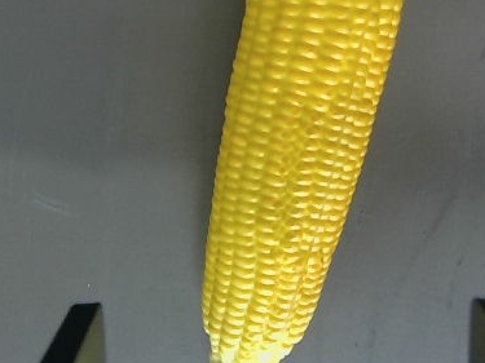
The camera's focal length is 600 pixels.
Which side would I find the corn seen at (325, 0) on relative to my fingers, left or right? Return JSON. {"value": "right"}
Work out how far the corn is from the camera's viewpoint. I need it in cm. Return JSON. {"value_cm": 18.1}
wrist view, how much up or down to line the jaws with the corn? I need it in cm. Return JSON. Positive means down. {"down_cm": -8.5}
